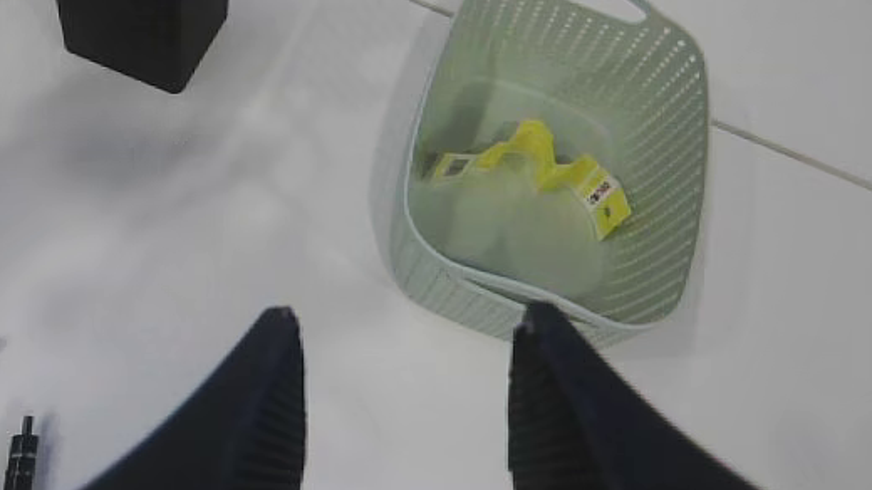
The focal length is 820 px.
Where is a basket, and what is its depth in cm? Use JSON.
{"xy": [616, 86], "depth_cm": 53.3}
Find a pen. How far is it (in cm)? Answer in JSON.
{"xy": [24, 443], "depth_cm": 37.2}
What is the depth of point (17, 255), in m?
0.426
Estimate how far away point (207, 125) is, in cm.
48.9
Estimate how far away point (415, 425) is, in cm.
42.6
